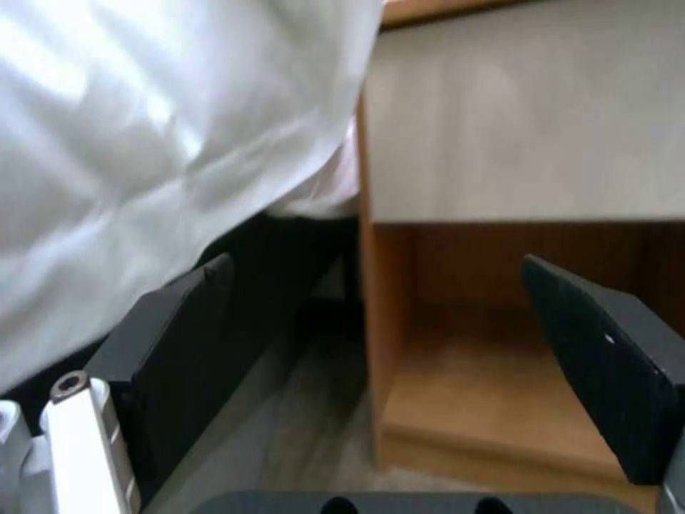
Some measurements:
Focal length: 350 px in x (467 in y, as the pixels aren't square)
Is the spot at pixel (667,383) less than 0.059 m out from the lens? Format: JSON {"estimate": false}
am i right that the spot at pixel (202,186) is further from camera than the spot at pixel (594,28)
Format: JSON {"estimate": false}
What's the distance to the spot at pixel (587,181) from the camera position in m? No need to be exact. Format: JSON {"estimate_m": 0.31}
depth from camera for the spot at pixel (645,247)
I need it in m. No need to be exact. Format: JSON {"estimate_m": 0.55}
Estimate the camera's range to the spot at pixel (432,188). I need it in m. No need to be exact. Format: JSON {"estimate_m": 0.37}
What's the camera depth reading for the spot at pixel (504,293) in m? No need to be exact. Format: JSON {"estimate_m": 0.67}
what's the real distance the spot at pixel (432,188) to the spot at pixel (202,186)
I need it in m. No need to be exact. Format: JSON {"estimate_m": 0.24}
